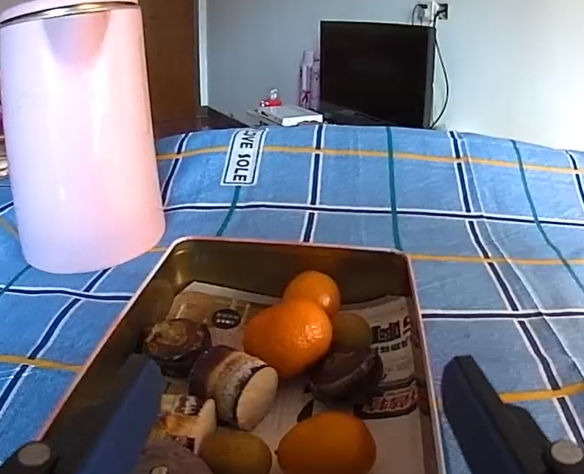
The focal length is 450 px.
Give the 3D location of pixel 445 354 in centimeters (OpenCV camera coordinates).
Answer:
(9.3, 7.1, 25.5)

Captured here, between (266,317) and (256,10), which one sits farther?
(256,10)

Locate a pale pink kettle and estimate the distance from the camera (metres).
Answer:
[80, 139], 0.301 metres

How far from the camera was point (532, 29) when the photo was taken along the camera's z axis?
1284 mm

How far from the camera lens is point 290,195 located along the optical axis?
44.5cm

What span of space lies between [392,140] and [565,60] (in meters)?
1.174

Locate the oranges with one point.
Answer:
(288, 337)

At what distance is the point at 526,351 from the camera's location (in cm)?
25.0

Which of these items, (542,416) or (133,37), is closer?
(542,416)

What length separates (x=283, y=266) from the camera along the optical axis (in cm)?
29.0

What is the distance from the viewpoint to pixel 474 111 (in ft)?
5.313

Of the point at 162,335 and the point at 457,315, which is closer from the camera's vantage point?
the point at 162,335

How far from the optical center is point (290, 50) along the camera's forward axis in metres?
2.794

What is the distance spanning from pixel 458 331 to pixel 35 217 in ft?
1.062

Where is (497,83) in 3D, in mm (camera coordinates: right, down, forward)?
(761, -574, 1486)

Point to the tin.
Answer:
(404, 287)

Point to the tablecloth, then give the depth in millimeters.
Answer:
(532, 220), 419 millimeters

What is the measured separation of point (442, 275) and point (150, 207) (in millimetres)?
247

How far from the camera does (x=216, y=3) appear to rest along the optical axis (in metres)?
3.761

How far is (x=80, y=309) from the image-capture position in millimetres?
284

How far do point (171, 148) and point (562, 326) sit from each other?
16.88 inches
